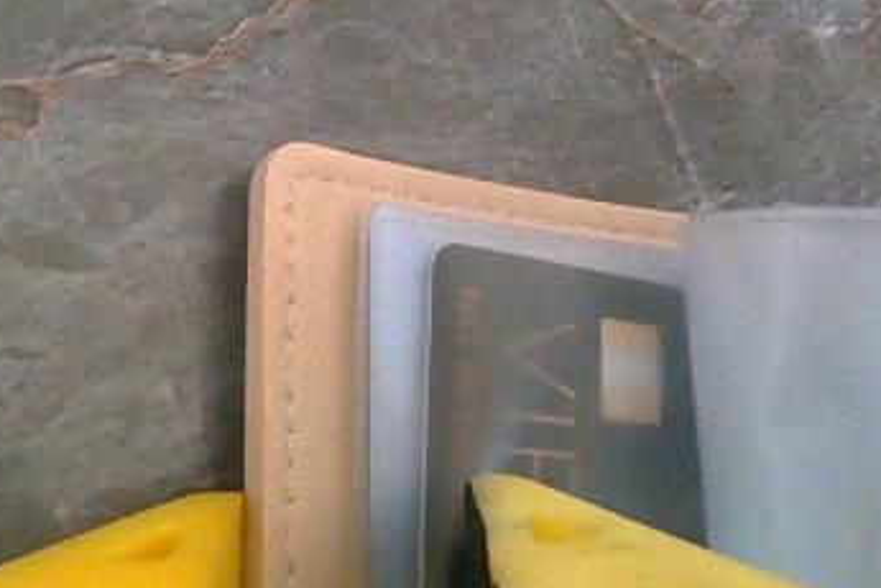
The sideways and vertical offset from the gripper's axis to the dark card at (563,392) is 2 cm right and 0 cm up.
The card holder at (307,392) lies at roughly 9 cm from the camera.
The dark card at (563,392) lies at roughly 10 cm from the camera.
